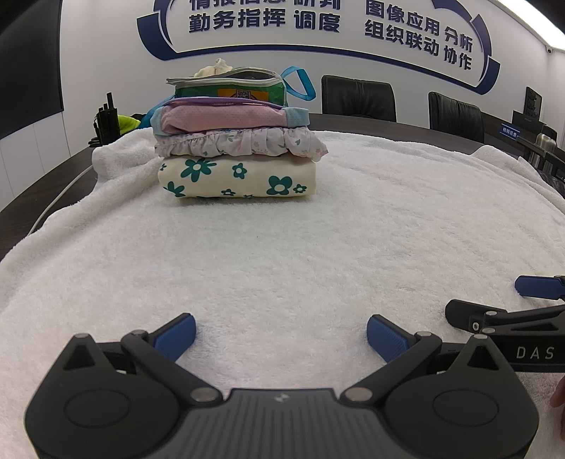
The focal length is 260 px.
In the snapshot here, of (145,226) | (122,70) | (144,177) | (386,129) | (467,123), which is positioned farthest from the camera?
(122,70)

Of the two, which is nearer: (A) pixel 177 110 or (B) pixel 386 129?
(A) pixel 177 110

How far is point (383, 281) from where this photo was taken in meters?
0.215

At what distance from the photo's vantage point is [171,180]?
0.281 m

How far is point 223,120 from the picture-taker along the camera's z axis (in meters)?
0.262

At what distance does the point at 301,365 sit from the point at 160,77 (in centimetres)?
275.5

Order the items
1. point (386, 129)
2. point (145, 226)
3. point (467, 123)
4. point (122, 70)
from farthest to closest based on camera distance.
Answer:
point (122, 70)
point (467, 123)
point (386, 129)
point (145, 226)

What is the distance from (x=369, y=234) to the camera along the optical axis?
0.888ft

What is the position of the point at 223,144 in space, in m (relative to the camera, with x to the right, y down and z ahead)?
(-0.066, -0.124, 0.269)

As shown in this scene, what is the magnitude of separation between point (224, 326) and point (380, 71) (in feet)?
8.777

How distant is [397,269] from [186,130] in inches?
10.69

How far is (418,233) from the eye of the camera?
275mm

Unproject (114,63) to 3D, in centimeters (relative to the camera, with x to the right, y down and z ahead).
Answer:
(-165.2, -188.7, 163.4)

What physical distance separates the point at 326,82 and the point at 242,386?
1717mm

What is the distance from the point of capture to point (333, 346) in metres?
0.172

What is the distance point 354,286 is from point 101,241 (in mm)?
282

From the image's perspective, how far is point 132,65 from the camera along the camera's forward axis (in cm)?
174.5

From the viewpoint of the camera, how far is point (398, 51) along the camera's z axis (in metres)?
1.752

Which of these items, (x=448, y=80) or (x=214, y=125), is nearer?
(x=214, y=125)

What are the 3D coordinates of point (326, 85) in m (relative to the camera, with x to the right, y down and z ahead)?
(0.274, -1.062, 1.373)

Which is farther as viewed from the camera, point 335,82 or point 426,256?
point 335,82

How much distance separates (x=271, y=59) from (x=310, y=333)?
2.501 metres

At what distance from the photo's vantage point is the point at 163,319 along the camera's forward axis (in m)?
0.186
